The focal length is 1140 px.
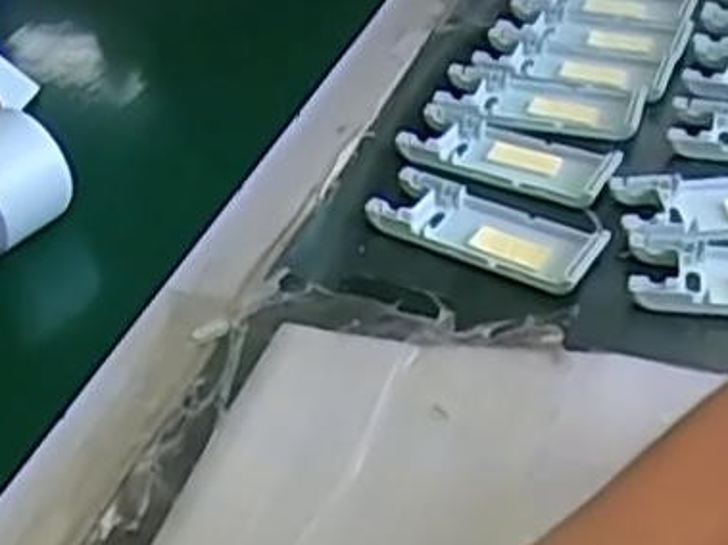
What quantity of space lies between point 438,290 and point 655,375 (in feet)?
0.34

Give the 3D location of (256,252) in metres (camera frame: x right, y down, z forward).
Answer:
(-0.049, -0.009, 0.512)

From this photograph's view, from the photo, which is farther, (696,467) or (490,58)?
(490,58)

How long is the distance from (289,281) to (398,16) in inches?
9.20

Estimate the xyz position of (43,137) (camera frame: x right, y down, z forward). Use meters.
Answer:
(-0.150, -0.063, 0.525)

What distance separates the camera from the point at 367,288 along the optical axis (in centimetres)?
49.6

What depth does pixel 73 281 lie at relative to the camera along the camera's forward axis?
577mm

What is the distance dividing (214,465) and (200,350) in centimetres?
6.4

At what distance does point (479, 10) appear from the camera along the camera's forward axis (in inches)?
26.87

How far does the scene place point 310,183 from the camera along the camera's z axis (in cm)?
55.3

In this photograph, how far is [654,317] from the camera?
0.48 m

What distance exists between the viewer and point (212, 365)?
45.2 centimetres

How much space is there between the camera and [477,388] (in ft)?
1.42

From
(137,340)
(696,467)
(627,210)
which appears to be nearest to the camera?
(696,467)

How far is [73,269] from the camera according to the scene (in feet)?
1.89

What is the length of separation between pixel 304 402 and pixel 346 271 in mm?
84

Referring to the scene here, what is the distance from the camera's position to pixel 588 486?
15.46 inches

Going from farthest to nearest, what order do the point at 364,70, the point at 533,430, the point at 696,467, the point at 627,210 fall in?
the point at 364,70 → the point at 627,210 → the point at 533,430 → the point at 696,467

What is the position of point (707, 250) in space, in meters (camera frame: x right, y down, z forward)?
(0.149, -0.010, 0.497)

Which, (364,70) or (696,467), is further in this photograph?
(364,70)

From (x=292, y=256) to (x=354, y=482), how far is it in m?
0.13

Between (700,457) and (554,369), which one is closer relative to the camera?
(700,457)

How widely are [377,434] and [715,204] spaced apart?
0.21 meters
